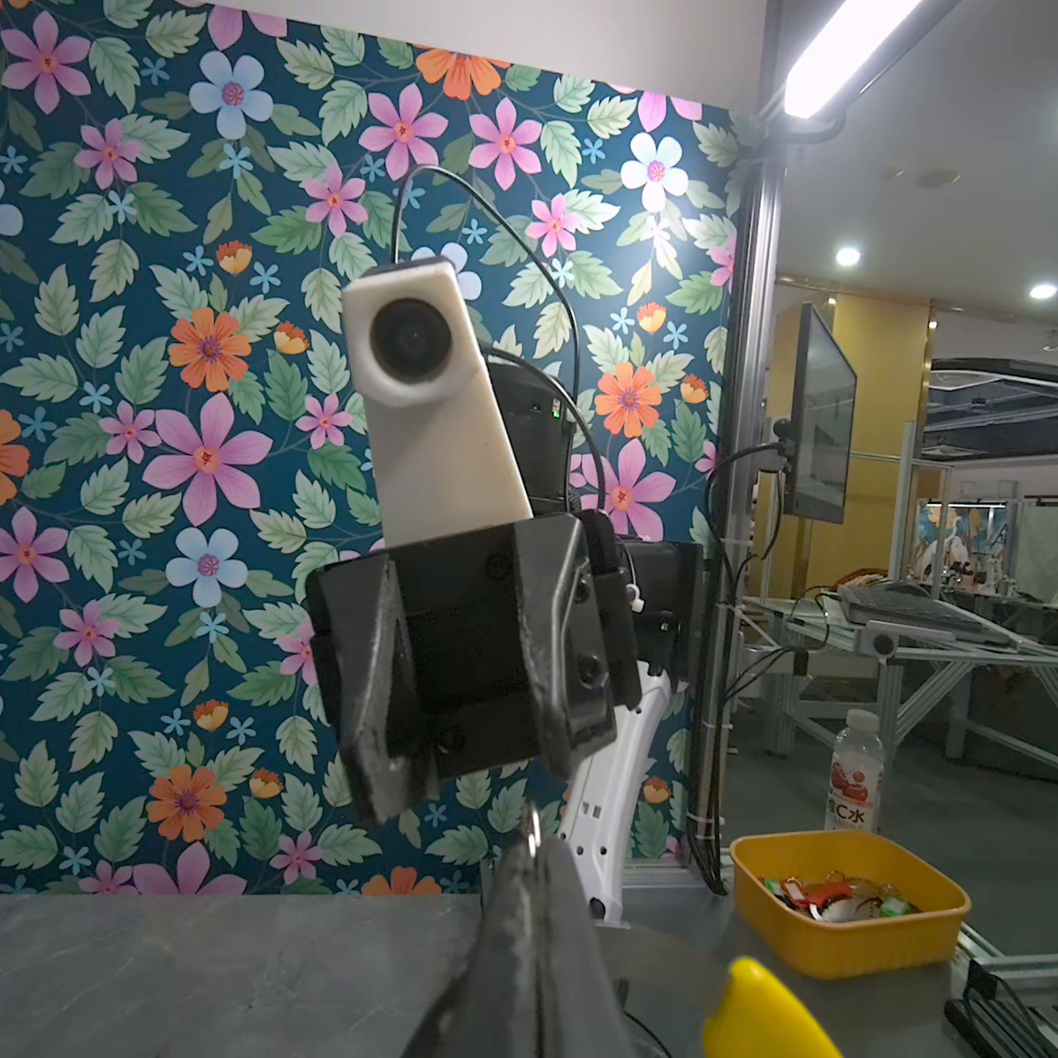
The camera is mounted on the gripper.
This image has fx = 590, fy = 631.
Q: Looking at the picture, what's the actual width of the yellow bin at (832,952)?
A) 73cm B) 43cm C) 122cm D) 26cm
A: D
Q: How far off is the bottle at (855,771) from whoever took this picture?
A) 393cm B) 181cm C) 854cm D) 83cm
A: D
